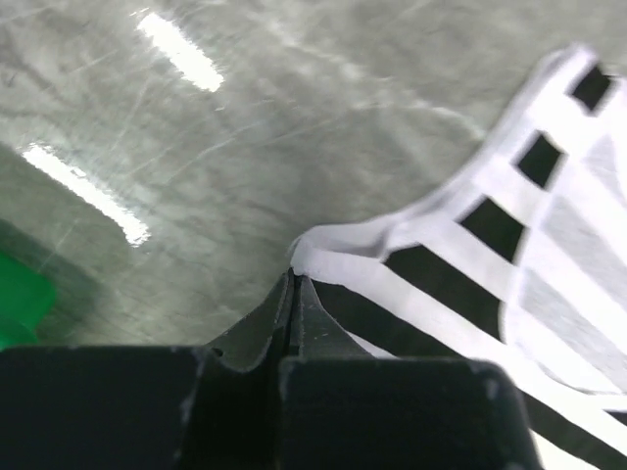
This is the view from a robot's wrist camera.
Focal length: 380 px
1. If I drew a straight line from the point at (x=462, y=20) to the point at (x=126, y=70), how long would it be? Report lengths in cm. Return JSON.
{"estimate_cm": 14.2}
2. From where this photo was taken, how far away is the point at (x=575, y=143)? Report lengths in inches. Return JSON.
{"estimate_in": 7.6}
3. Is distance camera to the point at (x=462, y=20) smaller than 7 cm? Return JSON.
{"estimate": false}
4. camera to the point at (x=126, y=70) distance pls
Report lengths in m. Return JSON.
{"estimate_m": 0.147}
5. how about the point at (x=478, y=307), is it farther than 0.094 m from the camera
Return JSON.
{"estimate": true}
